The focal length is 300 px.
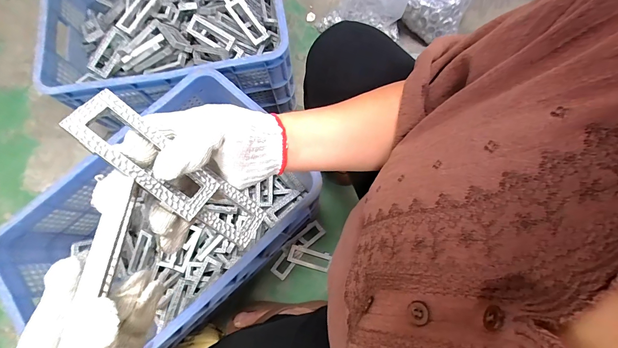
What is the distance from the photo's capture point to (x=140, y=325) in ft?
0.745

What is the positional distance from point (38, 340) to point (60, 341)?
1.6 cm

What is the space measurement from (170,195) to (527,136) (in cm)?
24.6

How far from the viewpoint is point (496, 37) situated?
0.210 meters

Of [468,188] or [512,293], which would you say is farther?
[468,188]

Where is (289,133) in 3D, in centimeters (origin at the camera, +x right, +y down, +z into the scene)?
(-1.9, -4.0, 29.2)

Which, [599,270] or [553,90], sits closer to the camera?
[599,270]

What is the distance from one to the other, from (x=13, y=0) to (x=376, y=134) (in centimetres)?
135.9

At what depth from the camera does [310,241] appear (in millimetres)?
759

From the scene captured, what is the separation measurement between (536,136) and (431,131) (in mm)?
88

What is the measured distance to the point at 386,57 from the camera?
38.9 cm

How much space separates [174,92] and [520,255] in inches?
23.63

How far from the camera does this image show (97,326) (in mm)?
178

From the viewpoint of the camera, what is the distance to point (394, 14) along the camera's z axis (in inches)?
33.45

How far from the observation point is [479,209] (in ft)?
0.559

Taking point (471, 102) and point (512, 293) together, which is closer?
point (512, 293)

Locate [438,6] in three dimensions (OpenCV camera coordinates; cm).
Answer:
(35.7, -46.3, 83.2)

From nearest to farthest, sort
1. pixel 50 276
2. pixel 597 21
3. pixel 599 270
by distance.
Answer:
pixel 599 270 < pixel 597 21 < pixel 50 276

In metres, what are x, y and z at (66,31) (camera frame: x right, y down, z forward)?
(-0.556, -0.325, 0.691)

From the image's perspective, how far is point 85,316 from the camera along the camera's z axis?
17.9 centimetres

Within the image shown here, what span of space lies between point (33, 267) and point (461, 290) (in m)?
0.741

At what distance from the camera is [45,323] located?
18.3 centimetres

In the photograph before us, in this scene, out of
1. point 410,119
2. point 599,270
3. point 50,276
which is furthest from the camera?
point 410,119
